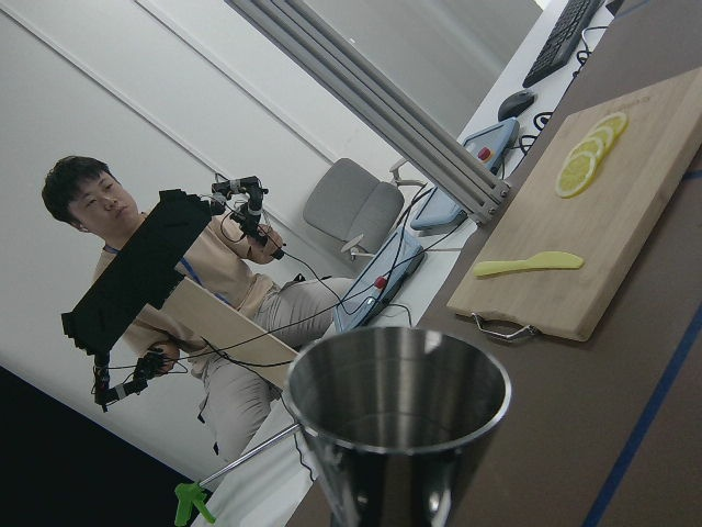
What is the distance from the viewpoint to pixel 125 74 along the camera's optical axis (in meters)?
2.38

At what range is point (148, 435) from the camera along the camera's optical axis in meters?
2.38

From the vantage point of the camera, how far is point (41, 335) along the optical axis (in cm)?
223.3

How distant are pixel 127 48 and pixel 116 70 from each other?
0.12 metres

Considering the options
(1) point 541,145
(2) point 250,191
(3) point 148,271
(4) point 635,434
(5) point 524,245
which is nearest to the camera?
(4) point 635,434

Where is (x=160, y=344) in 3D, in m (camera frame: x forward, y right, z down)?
(1.715, -0.642, 0.262)

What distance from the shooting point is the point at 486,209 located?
0.74 metres

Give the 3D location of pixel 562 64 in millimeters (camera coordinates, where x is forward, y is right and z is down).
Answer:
(1212, 501, -481)

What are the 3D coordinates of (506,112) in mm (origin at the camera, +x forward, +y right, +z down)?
(1260, 382, -380)

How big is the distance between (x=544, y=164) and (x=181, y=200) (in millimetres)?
843

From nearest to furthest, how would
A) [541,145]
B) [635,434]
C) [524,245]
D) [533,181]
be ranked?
[635,434] < [524,245] < [533,181] < [541,145]

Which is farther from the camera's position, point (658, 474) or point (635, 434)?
point (635, 434)

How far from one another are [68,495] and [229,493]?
4.593ft

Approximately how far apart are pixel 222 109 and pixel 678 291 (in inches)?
96.64

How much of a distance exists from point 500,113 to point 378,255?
0.47 metres

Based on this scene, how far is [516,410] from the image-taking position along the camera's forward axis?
1.532ft

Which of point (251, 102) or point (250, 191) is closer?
point (250, 191)

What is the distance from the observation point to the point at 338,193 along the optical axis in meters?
2.58

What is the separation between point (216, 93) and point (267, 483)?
201.1 cm

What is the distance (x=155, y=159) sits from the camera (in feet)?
7.94

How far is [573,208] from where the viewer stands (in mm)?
566

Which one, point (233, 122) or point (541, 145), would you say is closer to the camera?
point (541, 145)

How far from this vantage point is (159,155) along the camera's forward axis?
95.57 inches
